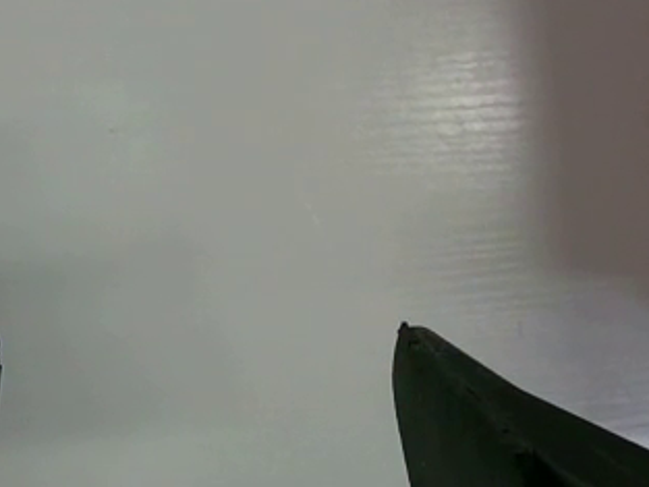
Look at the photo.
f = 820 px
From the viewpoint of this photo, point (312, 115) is 32.8 cm away.
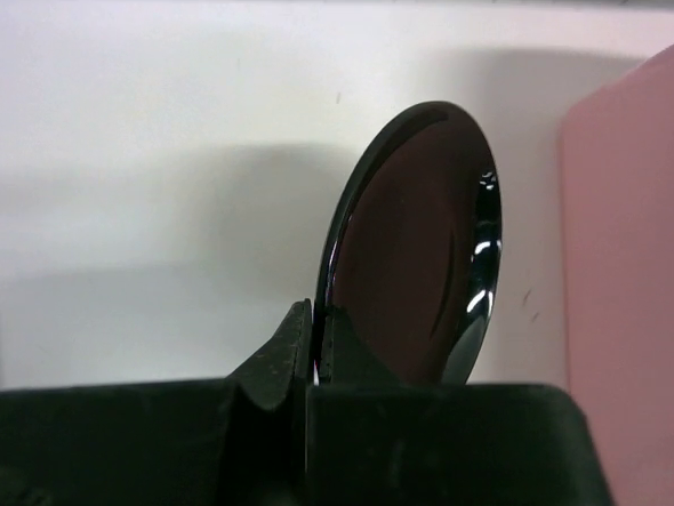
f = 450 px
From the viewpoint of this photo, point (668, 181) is 21.7 cm away.
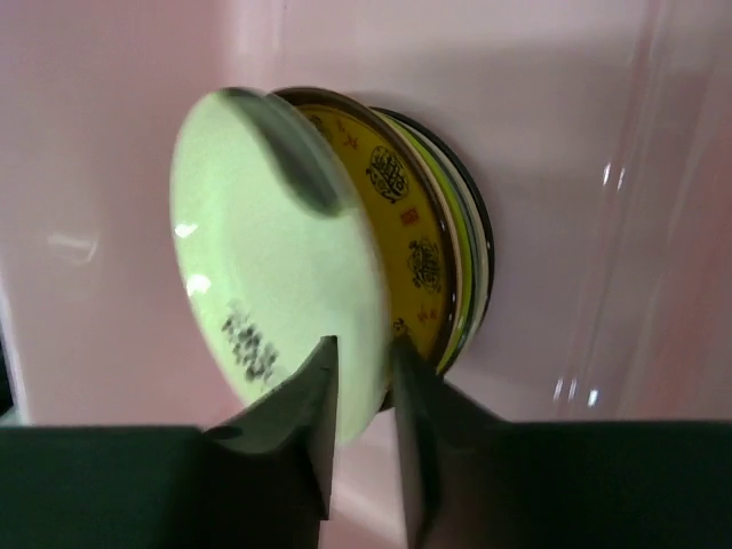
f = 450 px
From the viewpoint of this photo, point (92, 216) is 26.1 cm away.
